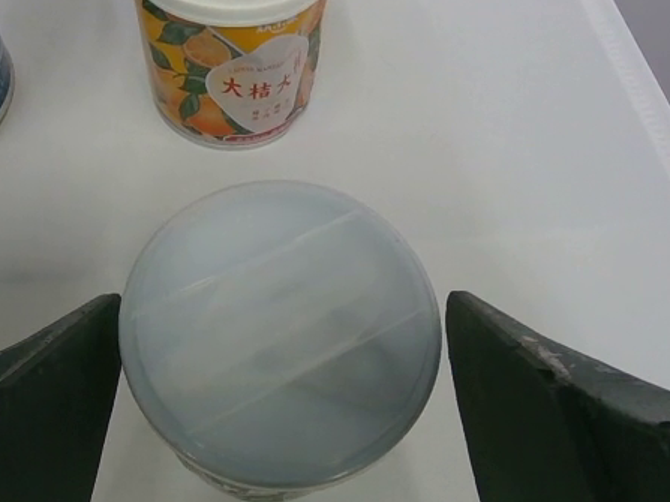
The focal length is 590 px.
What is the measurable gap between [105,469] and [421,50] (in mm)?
206

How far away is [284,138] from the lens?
22.8cm

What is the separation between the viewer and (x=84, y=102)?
0.220 metres

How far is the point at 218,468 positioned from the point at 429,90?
0.186m

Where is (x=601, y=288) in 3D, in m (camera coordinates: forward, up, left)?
(0.217, -0.013, -0.095)

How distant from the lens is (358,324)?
0.127 m

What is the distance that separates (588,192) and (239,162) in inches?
5.39

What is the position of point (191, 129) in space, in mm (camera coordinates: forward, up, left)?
(216, 46, 54)

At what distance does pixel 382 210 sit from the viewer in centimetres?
21.9

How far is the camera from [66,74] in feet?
0.736

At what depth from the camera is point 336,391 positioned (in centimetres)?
12.1

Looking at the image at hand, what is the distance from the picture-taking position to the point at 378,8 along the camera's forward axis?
0.265 metres

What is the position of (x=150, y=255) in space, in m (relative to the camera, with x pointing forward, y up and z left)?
(0.128, -0.001, 0.041)

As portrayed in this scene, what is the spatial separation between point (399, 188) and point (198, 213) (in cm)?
10.8

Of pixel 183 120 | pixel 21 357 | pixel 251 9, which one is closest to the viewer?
pixel 21 357

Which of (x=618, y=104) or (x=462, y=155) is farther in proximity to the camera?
(x=618, y=104)

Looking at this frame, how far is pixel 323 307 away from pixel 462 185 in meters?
0.121

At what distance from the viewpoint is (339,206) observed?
0.137 m

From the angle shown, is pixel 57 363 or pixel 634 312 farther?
pixel 634 312

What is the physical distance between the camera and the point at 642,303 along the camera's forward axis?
21.6 centimetres

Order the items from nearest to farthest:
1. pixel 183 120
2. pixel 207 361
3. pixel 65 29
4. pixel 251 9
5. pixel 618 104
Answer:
pixel 207 361, pixel 251 9, pixel 183 120, pixel 65 29, pixel 618 104

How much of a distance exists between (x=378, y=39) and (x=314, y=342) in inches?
6.90

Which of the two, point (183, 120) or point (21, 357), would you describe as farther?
point (183, 120)
